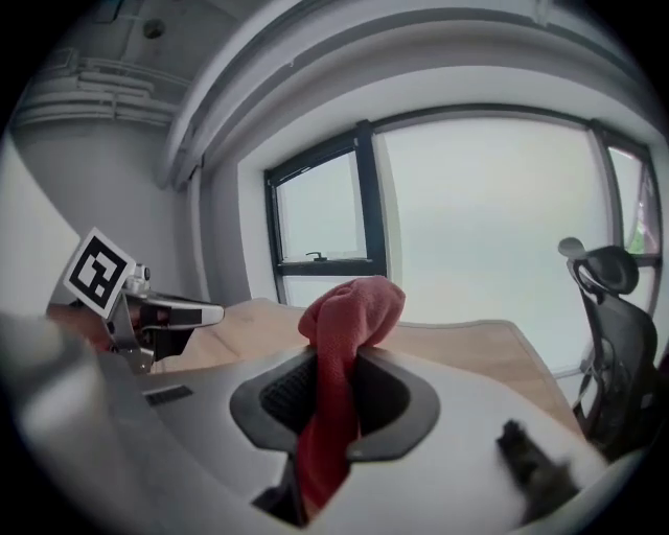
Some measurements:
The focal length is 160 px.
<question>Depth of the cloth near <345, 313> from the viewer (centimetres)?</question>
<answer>9.5 centimetres</answer>
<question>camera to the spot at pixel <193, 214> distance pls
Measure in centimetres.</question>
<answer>117.6 centimetres</answer>
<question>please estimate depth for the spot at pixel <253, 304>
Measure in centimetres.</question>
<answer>92.5 centimetres</answer>
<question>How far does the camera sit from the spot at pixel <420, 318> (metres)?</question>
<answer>0.882 metres</answer>
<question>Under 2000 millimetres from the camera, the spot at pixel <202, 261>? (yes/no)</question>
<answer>yes</answer>
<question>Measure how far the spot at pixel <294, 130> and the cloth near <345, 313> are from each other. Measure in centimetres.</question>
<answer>114.1 centimetres</answer>
